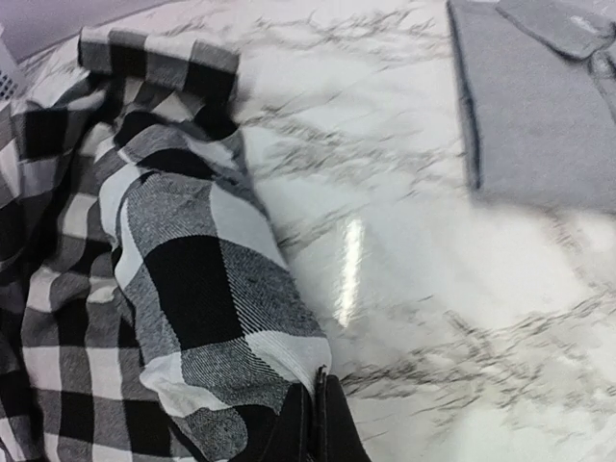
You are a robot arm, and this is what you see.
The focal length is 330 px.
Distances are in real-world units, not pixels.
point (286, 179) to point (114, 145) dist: 5.0 inches
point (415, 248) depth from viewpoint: 7.8 inches
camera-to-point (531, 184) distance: 6.5 inches
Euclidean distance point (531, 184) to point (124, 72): 12.2 inches
